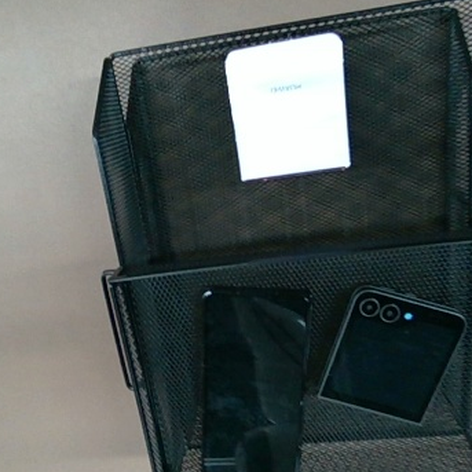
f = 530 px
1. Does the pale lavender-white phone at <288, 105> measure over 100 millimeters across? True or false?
false
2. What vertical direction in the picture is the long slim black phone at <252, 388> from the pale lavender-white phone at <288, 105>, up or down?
down
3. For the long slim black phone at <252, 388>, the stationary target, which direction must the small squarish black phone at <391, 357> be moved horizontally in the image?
left
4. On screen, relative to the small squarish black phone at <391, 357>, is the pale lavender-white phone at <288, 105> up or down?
up
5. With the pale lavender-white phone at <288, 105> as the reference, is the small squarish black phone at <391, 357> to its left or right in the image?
right
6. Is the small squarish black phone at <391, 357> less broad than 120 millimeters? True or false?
true
